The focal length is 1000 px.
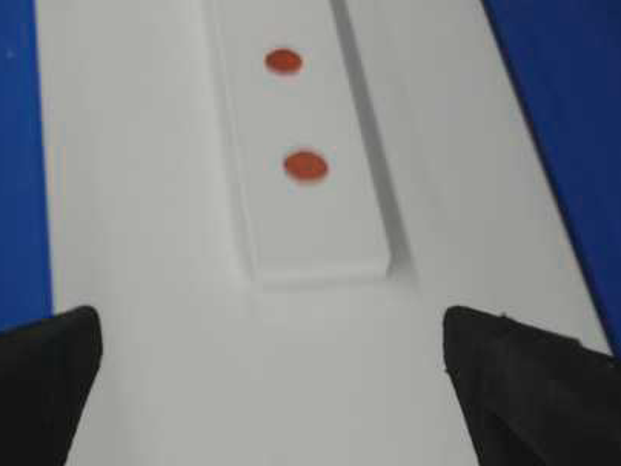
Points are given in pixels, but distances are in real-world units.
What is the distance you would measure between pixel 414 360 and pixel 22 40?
0.238 metres

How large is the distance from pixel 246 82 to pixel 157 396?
15.1 centimetres

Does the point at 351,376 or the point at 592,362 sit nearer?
the point at 592,362

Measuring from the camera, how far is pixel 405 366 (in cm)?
39.5

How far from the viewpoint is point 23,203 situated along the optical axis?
1.383 ft

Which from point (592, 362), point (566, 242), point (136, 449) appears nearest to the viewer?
point (592, 362)

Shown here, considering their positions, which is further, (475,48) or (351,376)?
(475,48)

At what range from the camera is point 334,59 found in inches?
18.21

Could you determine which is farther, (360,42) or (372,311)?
(360,42)

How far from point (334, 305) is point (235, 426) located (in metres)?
0.067

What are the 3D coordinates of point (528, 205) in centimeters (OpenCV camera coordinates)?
(9.6, -1.2, 44.6)

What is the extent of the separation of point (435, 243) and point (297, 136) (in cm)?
7.5

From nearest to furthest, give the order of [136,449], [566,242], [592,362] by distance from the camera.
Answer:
[592,362] → [136,449] → [566,242]

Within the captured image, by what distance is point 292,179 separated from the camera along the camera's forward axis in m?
0.422

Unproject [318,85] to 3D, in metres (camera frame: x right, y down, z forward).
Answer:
(0.004, -0.066, 0.452)

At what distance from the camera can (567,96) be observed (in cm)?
48.8

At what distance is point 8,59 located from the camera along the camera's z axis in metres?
0.464

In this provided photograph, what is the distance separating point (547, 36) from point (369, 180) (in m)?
0.146

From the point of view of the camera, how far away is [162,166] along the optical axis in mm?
437

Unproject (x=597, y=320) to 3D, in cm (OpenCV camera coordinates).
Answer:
(11.9, 3.7, 41.8)

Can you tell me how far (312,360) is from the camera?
1.287ft

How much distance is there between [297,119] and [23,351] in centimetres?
32.4

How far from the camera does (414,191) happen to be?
1.454 ft
